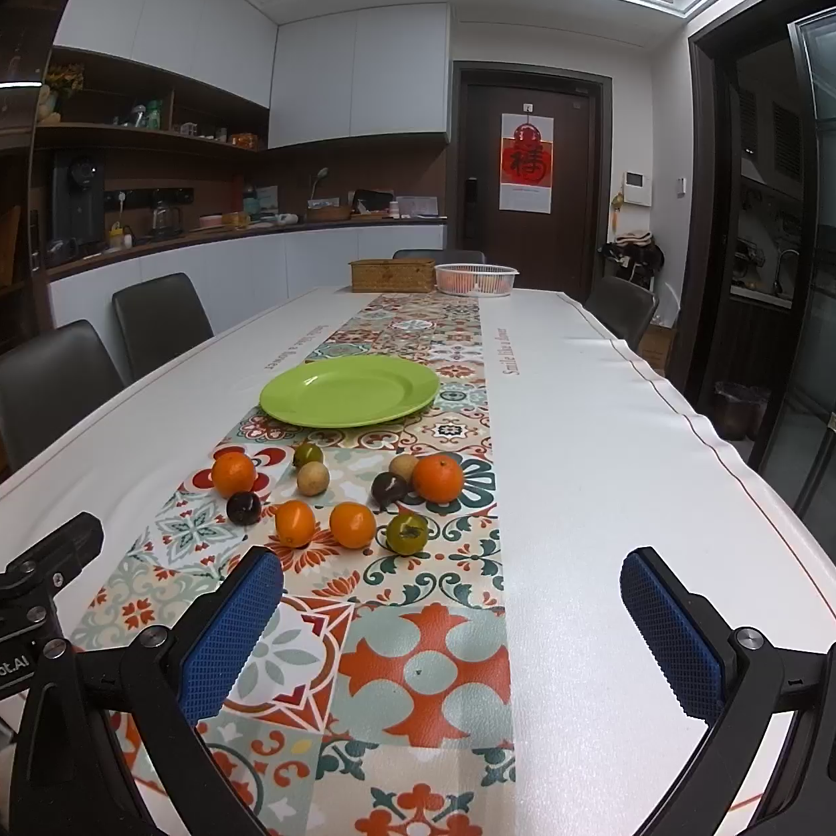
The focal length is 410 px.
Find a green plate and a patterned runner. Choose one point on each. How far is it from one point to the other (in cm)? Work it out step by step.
Green plate: at (347, 390), depth ≈ 51.1 cm
Patterned runner: at (366, 713), depth ≈ 16.7 cm
Difference across the image ≈ 20.9 cm
Depth difference = 51.1 − 16.7 = 34.4 cm
Distance = √(difference across the image² + depth difference²) = √(20.9² + 34.4²) = 40.3 cm
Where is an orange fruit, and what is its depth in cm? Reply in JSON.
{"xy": [351, 520], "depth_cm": 26.5}
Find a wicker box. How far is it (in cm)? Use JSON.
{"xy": [373, 275], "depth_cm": 120.1}
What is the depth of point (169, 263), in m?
1.114
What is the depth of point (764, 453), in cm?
125.4
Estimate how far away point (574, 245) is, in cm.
240.3
